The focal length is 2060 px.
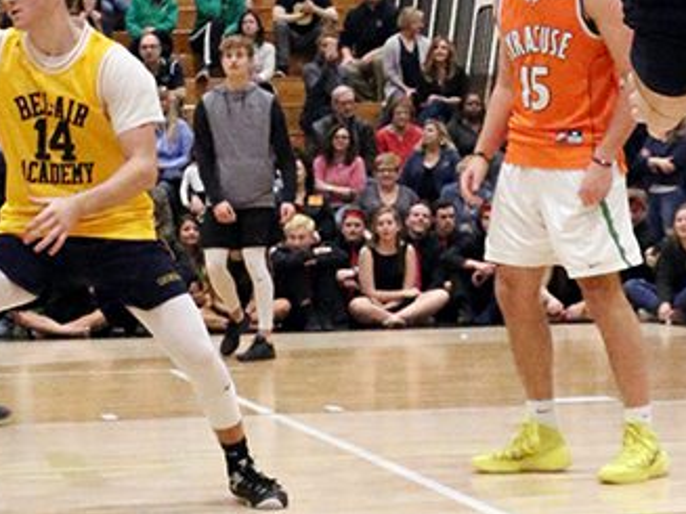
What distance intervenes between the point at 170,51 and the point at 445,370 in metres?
9.04

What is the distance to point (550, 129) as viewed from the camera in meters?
7.75

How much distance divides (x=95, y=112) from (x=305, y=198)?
10.8 metres

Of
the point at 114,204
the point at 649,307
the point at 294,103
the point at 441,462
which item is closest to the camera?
the point at 114,204

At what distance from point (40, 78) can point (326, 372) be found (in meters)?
5.68

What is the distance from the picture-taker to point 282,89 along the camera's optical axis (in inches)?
868

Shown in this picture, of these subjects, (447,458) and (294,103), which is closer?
(447,458)

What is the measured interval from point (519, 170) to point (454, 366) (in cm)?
513

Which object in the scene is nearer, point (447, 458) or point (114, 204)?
point (114, 204)

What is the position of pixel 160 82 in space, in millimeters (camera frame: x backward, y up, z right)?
(-20060, 1695, -1777)

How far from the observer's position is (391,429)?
960cm

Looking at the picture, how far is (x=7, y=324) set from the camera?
16133mm

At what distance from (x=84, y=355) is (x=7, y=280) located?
711 centimetres

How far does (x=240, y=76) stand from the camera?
13.3 m

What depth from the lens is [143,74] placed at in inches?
279

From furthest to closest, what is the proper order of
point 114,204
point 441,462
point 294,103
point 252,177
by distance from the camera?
point 294,103 > point 252,177 > point 441,462 > point 114,204

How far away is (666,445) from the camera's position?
8.77 metres

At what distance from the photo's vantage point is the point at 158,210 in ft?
54.7

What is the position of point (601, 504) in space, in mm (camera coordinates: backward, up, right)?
(-7208, -860, 894)

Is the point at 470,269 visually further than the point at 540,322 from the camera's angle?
Yes

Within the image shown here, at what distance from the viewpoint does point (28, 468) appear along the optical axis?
838 centimetres

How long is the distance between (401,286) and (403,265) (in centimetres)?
17

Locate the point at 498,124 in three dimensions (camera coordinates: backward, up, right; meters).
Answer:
(-7.93, 0.50, 0.59)
